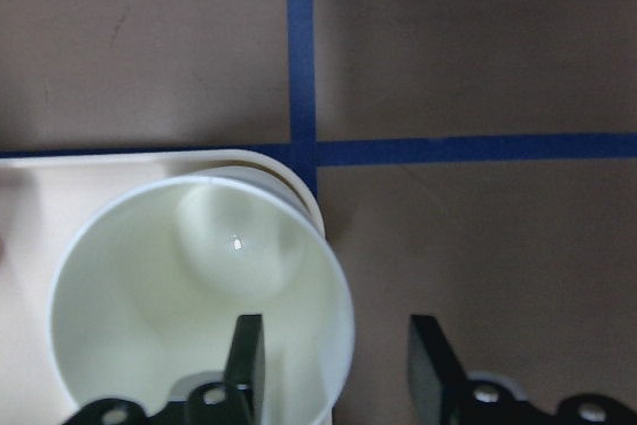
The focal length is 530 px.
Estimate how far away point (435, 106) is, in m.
0.21
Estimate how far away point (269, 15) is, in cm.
20.0
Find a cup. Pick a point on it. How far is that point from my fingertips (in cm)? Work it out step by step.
Where the fingertips would meet: at (343, 344), depth: about 16.0 cm
Cup: at (199, 249), depth: about 21.2 cm
Forward = object depth - fingertip depth = 21.2 - 16.0 = 5.2 cm
Right of the fingertips: about -5.4 cm
Down from the fingertips: about -1.9 cm
Straight-line distance = sqrt(forward^2 + right^2 + down^2) = sqrt(5.2^2 + (-5.4)^2 + (-1.9)^2) = 7.7 cm
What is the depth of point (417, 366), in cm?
14.8
